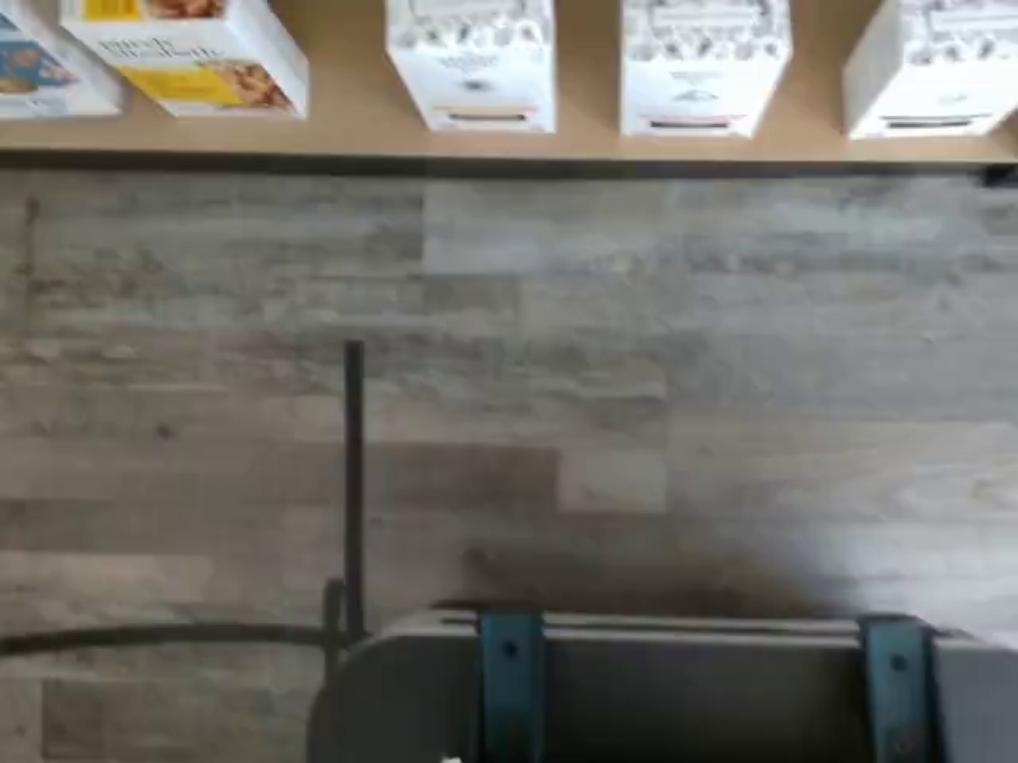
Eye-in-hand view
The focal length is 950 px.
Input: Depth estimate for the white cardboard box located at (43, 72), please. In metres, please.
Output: 0.841 m
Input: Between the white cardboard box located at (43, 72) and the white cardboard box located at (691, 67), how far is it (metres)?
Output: 0.558 m
